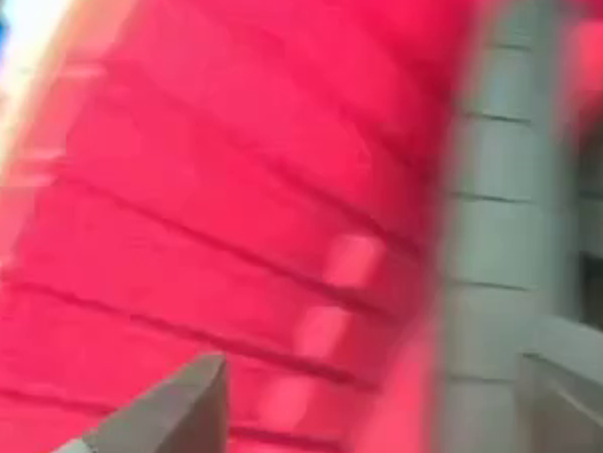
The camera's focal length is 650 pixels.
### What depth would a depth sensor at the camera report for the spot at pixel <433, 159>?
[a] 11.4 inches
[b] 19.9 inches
[a] 11.4 inches

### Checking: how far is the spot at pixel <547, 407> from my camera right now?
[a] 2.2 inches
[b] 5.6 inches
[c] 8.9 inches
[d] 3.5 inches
[d] 3.5 inches

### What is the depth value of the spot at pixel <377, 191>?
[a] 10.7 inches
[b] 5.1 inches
[a] 10.7 inches

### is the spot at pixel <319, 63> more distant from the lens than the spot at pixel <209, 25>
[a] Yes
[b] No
[a] Yes

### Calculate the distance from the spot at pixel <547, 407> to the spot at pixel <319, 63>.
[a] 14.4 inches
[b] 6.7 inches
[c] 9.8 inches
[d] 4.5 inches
[b] 6.7 inches

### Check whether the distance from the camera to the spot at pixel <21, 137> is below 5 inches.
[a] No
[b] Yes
[a] No

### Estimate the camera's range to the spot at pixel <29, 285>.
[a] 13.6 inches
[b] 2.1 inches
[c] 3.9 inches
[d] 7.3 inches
[d] 7.3 inches

